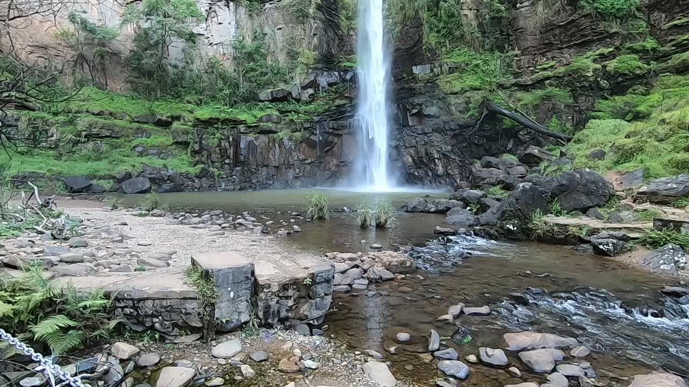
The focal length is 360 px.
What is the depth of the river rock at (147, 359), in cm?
307.4
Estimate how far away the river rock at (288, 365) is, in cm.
315.2
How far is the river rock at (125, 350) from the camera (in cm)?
309.8
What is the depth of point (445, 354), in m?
3.457
